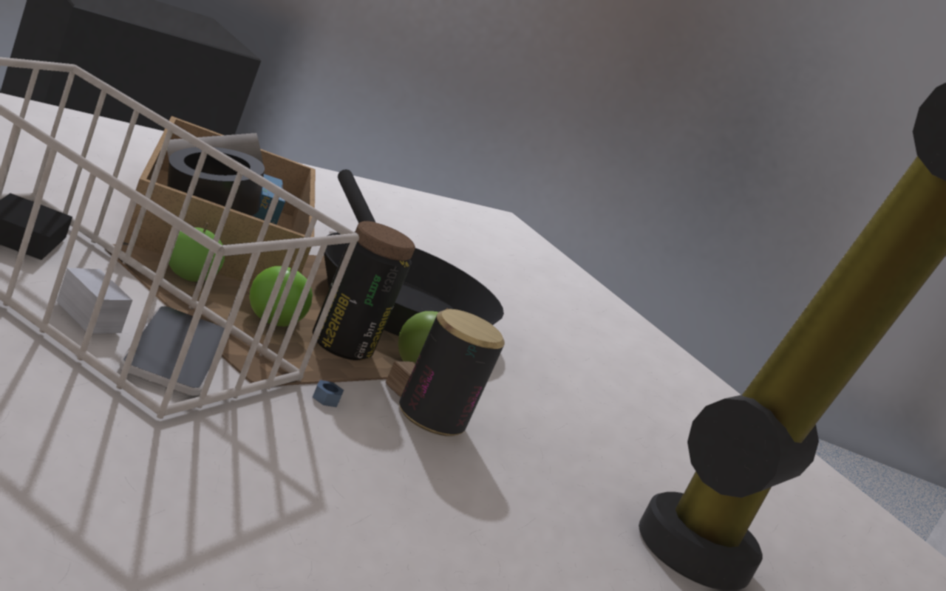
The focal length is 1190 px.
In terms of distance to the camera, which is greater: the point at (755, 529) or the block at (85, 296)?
The point at (755, 529).
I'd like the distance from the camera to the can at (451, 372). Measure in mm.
Approximately 1161 mm.
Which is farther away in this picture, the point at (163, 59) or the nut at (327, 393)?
The point at (163, 59).
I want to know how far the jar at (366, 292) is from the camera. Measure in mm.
Approximately 1229 mm.
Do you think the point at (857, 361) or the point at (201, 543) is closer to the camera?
The point at (201, 543).
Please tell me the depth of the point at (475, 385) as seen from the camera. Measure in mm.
Approximately 1174 mm.
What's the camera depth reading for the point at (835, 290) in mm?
Approximately 1055 mm.
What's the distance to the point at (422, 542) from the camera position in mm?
Approximately 985 mm.
